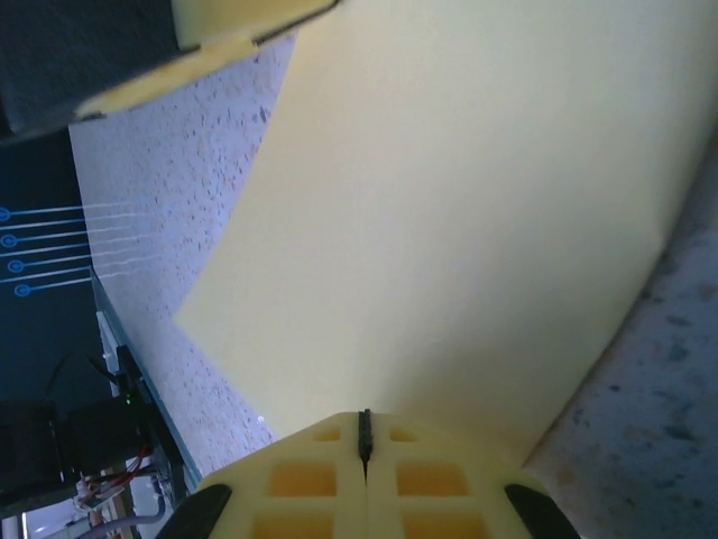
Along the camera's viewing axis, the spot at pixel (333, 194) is twelve centimetres out.
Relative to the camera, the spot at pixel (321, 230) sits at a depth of twelve centimetres.
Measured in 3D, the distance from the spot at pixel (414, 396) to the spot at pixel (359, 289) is three centimetres.
